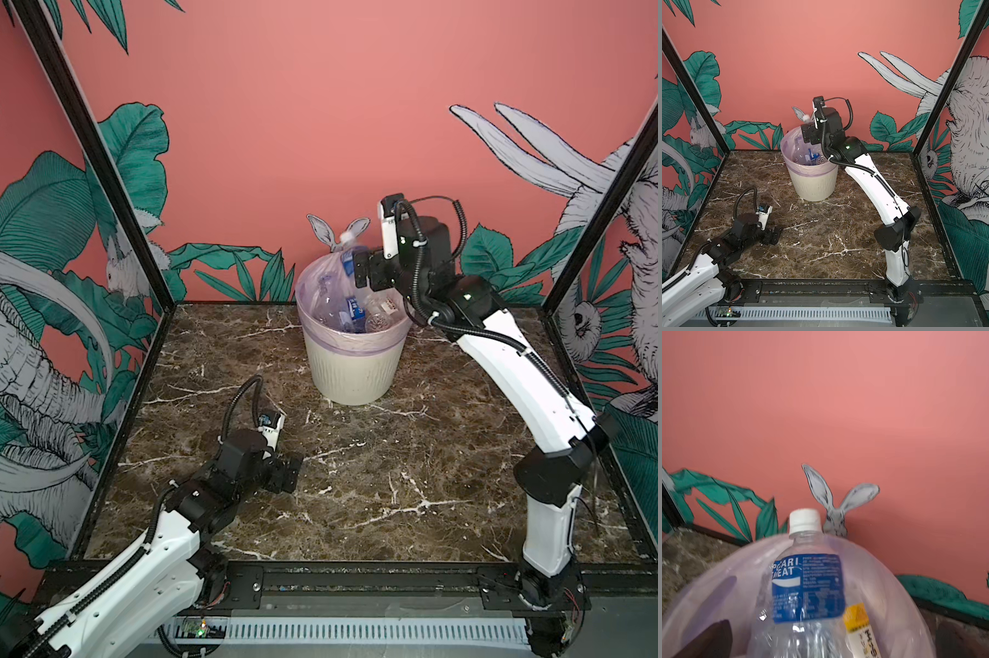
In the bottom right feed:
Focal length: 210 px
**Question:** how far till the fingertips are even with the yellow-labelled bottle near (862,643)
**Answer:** about 4.2 inches

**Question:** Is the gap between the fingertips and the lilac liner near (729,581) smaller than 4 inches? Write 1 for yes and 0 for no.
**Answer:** 0

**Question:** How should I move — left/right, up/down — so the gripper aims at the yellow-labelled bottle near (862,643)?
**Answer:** right: 1.6 inches; down: 6.7 inches

